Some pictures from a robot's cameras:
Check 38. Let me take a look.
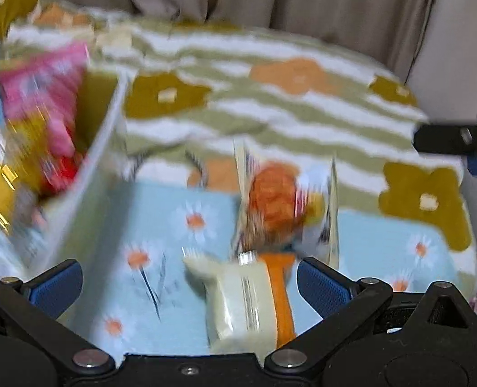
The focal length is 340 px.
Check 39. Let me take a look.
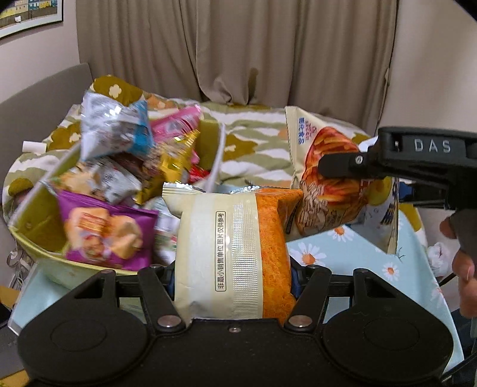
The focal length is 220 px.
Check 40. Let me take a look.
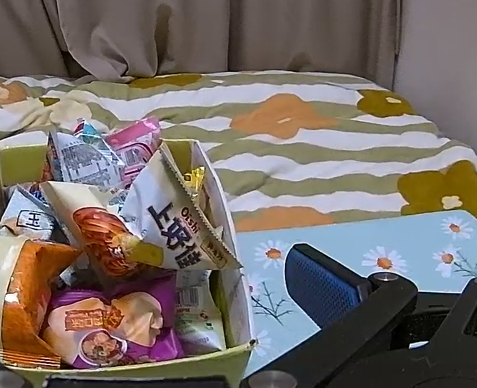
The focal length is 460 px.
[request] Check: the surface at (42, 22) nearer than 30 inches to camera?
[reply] No.
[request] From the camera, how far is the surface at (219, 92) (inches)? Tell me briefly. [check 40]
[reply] 52.4 inches.
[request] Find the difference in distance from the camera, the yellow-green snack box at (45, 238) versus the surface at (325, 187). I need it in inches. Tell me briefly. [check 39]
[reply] It's 2.9 inches farther away.
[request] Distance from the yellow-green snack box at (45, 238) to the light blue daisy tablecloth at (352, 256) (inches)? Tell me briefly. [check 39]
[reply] It's about 19.2 inches.
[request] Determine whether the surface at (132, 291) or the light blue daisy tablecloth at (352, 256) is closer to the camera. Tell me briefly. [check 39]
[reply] It looks like the surface at (132, 291) is nearer.
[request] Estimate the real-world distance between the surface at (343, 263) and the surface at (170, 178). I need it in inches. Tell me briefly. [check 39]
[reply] 11.3 inches or so.
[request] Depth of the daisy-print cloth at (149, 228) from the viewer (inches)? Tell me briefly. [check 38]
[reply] 13.2 inches or so.
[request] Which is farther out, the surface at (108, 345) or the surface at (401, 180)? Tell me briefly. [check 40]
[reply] I think the surface at (401, 180).
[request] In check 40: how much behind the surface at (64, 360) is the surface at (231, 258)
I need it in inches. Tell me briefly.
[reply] The surface at (231, 258) sits 2.0 inches further back.
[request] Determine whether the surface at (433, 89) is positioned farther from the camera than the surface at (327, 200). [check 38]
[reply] Yes.
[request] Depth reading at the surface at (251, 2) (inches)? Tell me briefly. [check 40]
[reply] I'd say 60.5 inches.
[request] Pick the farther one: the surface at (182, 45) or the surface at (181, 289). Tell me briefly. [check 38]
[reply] I'd go with the surface at (182, 45).
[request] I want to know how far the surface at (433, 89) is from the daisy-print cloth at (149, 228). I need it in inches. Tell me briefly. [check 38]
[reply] Roughly 49.3 inches in a straight line.
